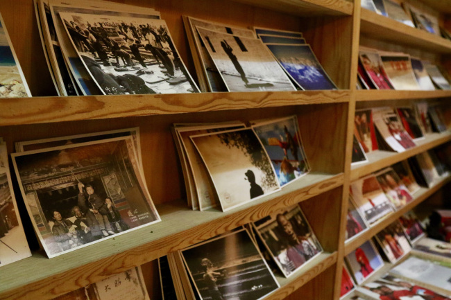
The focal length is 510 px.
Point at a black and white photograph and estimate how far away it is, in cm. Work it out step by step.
Pixel: (83, 192)
Endpoints: (22, 193), (147, 192)
Span in the image = sqrt((147 - 22)^2 + (193 - 192)^2) = 125 px
True span: about 14.2 cm
Depth = focal length * true span / span in the image = 510 * 14.2 / 125 = 57.9 cm
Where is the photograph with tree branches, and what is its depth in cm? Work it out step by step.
Pixel: (236, 165)
Endpoints: (209, 134), (261, 196)
Span in the image = sqrt((261 - 209)^2 + (196 - 134)^2) = 81 px
True span: about 11.4 cm
Depth = focal length * true span / span in the image = 510 * 11.4 / 81 = 71.8 cm
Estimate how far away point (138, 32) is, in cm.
62.3
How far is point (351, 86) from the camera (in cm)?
81.5
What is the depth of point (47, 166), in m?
0.56
